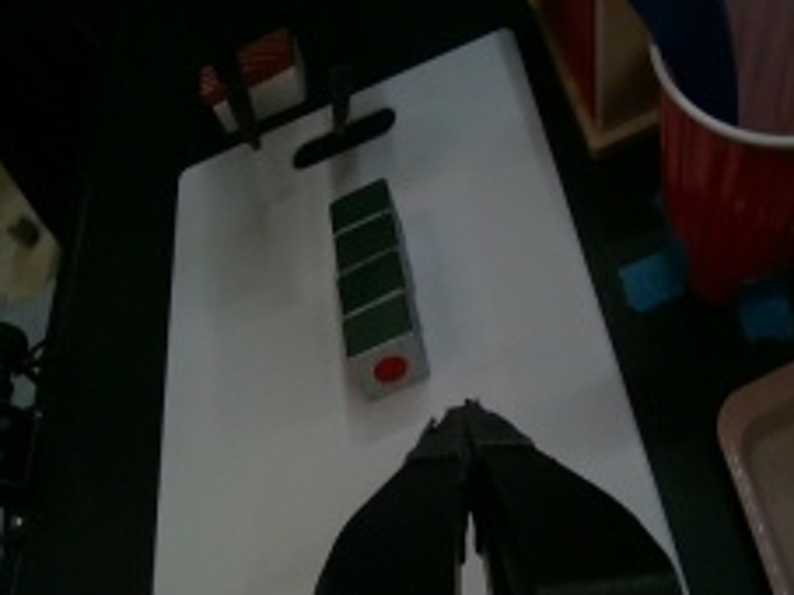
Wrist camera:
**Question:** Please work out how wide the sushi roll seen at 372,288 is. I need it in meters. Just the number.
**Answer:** 0.038

